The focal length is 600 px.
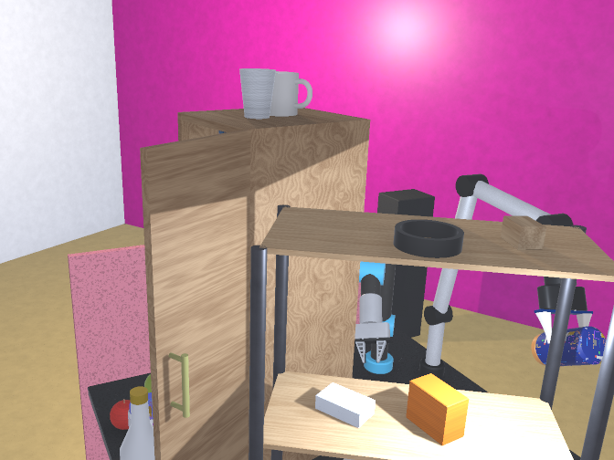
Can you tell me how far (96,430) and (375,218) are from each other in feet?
3.866

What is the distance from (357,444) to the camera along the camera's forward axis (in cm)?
88.8

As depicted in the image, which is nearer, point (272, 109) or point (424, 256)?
point (424, 256)

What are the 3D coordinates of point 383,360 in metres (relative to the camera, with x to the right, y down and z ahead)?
(0.212, 0.361, 1.672)

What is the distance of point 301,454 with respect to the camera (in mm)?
1293

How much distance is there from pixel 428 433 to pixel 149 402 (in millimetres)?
633

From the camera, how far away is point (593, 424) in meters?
0.796

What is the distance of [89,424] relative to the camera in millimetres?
1663

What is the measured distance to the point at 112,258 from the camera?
5.106ft

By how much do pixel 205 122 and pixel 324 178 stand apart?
242 mm

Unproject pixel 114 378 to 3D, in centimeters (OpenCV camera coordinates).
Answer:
(-53.6, 41.4, 165.8)

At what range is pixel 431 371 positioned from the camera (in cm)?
164.6

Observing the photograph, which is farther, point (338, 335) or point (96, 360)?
point (96, 360)

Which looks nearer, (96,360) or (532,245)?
(532,245)

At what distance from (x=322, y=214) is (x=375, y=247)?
0.527 feet

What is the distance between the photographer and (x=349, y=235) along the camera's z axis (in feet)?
2.792

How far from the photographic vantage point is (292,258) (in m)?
1.124

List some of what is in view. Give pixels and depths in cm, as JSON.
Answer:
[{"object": "block", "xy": [523, 233], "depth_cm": 81.1}, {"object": "box", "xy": [345, 404], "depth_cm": 93.8}, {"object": "mug", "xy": [288, 94], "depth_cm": 115.1}, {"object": "cup", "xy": [257, 91], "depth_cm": 109.1}]
